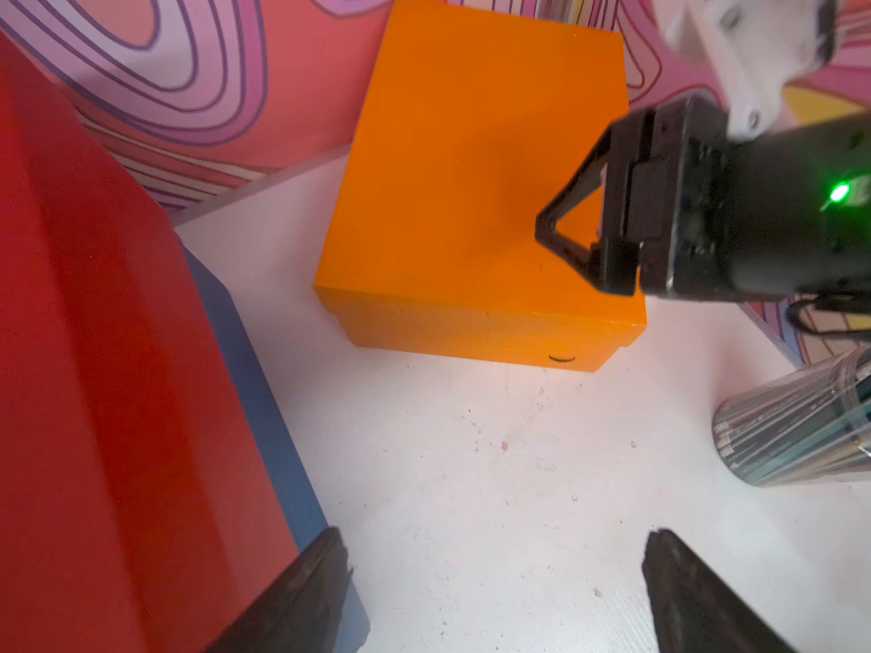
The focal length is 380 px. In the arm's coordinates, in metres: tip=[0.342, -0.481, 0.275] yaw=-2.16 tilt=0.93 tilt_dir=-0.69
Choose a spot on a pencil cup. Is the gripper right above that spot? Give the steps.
Pencil cup: pixel (829, 425)
Going straight down, the gripper lands at: (452, 537)
Gap right in the picture: about 0.255 m
Gap up in the picture: about 0.067 m
Picture right, in the arm's axes = (cos(yaw), sin(yaw)) = (cos(-2.16), sin(-2.16)) = (-0.556, -0.831)
Picture up, in the arm's axes = (-sin(yaw), cos(yaw)) = (0.831, -0.556)
Move = gap right * picture right + gap up * picture up = 0.255 * (-0.556, -0.831) + 0.067 * (0.831, -0.556) = (-0.086, -0.249) m
Target = tip + move = (0.342, -0.481) + (-0.086, -0.249) = (0.256, -0.730) m
Distance to move = sqrt((-0.086)^2 + (-0.249)^2) = 0.263 m
Lined up (within 0.02 m)? 0.263 >= 0.02, so no
